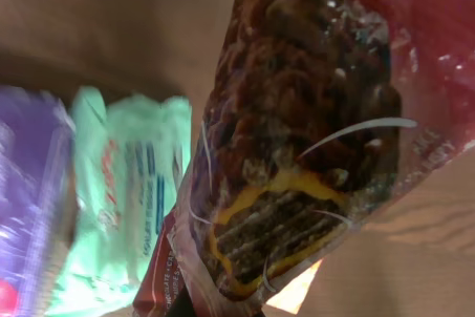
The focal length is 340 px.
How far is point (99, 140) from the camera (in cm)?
15.8
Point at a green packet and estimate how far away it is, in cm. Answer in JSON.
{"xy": [133, 133], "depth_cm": 17.3}
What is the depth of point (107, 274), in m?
0.171
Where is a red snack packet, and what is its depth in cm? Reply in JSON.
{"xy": [375, 77], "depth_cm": 6.0}
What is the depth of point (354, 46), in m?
0.060
